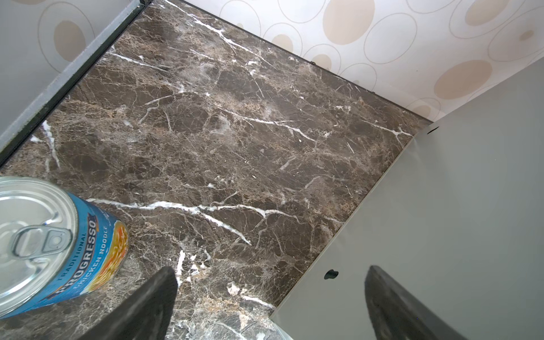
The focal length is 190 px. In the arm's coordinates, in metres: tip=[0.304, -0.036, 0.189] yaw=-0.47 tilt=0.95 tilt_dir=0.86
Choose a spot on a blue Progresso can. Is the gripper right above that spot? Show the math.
Blue Progresso can: pixel (59, 244)
Where the gripper would land: (223, 272)
Gap right in the picture ≈ -0.126 m
Gap up in the picture ≈ 0.020 m
Picture right, in the arm's axes = (cos(yaw), sin(yaw)) = (cos(-0.47), sin(-0.47)) = (0.892, -0.453)
Picture up, in the arm's axes = (-sin(yaw), cos(yaw)) = (0.453, 0.892)
Move = gap right × picture right + gap up × picture up = -0.126 × (0.892, -0.453) + 0.020 × (0.453, 0.892) = (-0.103, 0.075) m
New position = tip + move = (0.304, -0.036) + (-0.103, 0.075) = (0.201, 0.039) m
Distance to move = √((-0.103)² + 0.075²) = 0.127 m
Lined up (within 0.02 m)? 0.127 ≥ 0.02, so no
